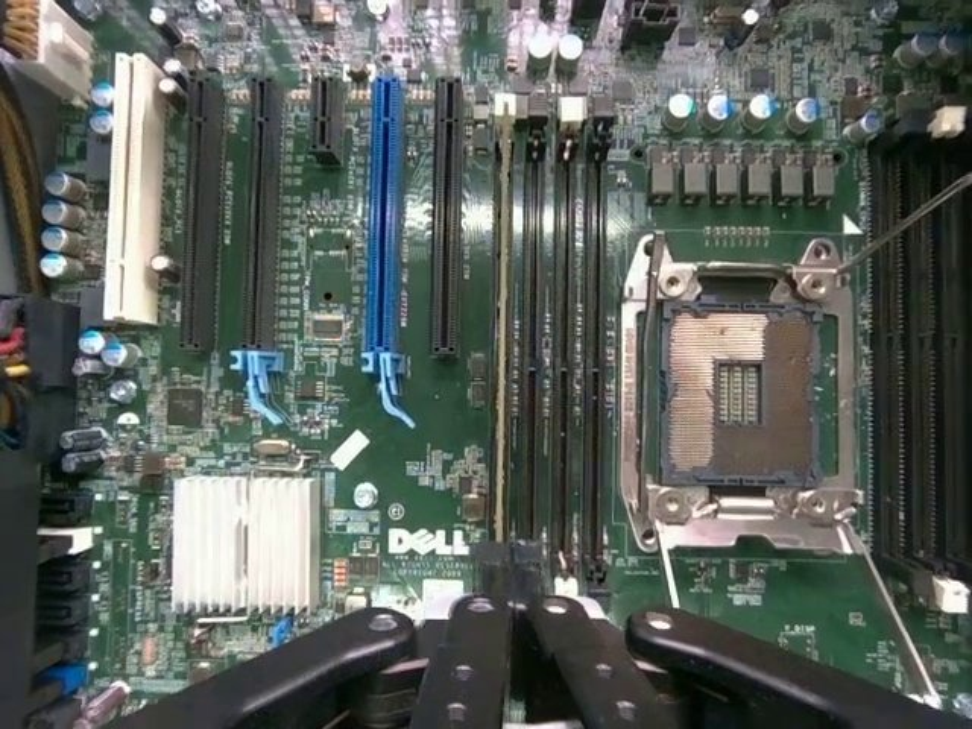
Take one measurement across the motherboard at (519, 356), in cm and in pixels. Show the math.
True size ≈ 26.5 cm
Edges: (78, 356), (892, 356)
Size in pixels = 892 − 78 = 814 px
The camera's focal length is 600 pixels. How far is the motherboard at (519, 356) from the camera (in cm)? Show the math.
Depth = focal length × true size ÷ size in pixels = 600 × 26.5 ÷ 814 = 19.5 cm
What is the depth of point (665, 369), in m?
0.194
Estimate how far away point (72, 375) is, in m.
0.193
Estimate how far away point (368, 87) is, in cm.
20.2
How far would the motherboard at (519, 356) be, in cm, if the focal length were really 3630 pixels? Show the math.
Depth = focal length × true size ÷ size in pixels = 3630 × 26.5 ÷ 814 = 118.2 cm
